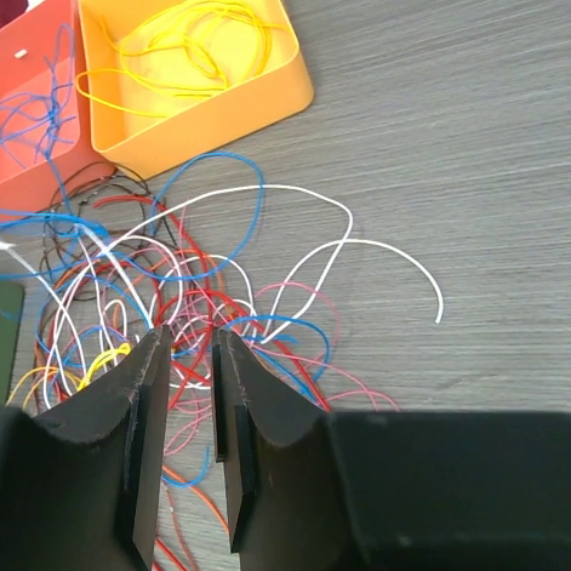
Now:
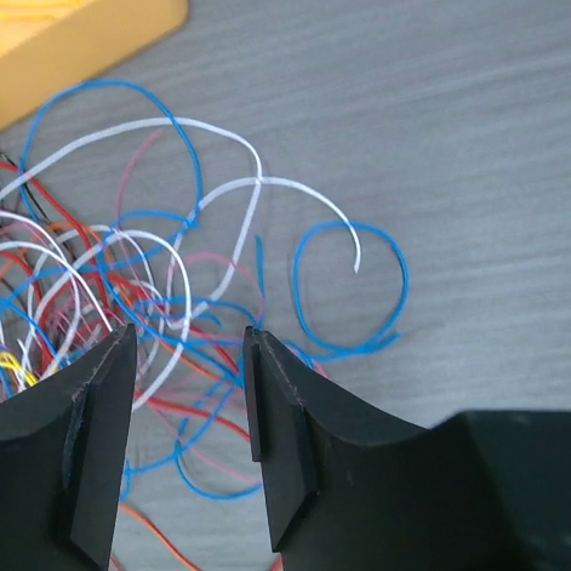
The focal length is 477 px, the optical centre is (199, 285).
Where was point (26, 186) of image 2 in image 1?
[164, 219]
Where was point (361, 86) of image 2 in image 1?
[453, 164]
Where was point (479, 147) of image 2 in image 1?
[558, 221]
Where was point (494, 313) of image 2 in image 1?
[560, 369]
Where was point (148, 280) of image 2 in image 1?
[249, 301]
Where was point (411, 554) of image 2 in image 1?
on the gripper
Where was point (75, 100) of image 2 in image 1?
[214, 158]
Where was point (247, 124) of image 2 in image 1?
[350, 187]
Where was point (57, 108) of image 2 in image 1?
[199, 163]
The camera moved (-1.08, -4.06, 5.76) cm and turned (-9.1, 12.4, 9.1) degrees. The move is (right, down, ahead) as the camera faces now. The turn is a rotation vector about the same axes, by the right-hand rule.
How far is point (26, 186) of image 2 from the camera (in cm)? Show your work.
Same point in image 1: (164, 219)
Lens distortion: small
Corrected for the turn = (164, 219) rotated by (9.1, -12.4, -9.1) degrees = (36, 150)
Disparity in y = 150 - 186 = -36 px
Pixels from centre = 150 - 285 = -135 px
Depth = (focal length * move down - pixels from centre * move ahead) / disparity = (477 * (-4.06) - (-135) * 5.76) / (-36) = (-1936.62 - (-777.6)) / (-36) = -1159.02 / (-36) = 32.2 cm
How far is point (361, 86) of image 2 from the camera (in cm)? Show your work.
Same point in image 1: (453, 164)
Lens distortion: small
Corrected for the turn = (453, 164) rotated by (9.1, -12.4, -9.1) degrees = (316, 63)
Disparity in x = 316 - 361 = -45 px
Pixels from centre = 316 - 199 = 117 px
Depth = (focal length * move right - pixels from centre * move ahead) / disparity = (477 * (-1.08) - 117 * 5.76) / (-45) = (-515.16 - 673.92) / (-45) = -1189.08 / (-45) = 26.4 cm
